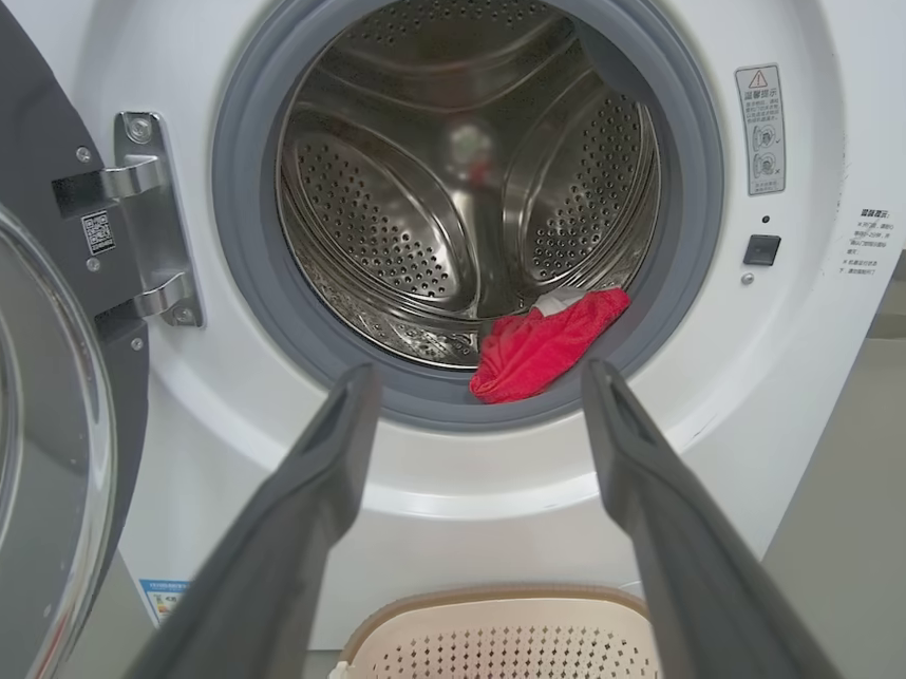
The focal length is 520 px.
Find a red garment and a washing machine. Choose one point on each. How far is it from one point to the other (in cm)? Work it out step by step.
Red garment: pixel (546, 346), depth ≈ 43.9 cm
Washing machine: pixel (815, 25), depth ≈ 29.3 cm
Gap across the image ≈ 24.2 cm
Depth gap = 43.9 - 29.3 = 14.6 cm
Distance = √(gap across the image² + depth gap²) = √(24.2² + 14.6²) = 28.3 cm
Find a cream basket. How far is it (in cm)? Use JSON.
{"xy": [497, 636], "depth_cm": 49.6}
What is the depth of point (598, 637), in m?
0.498
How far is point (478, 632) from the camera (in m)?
0.491
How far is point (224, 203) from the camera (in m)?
0.329
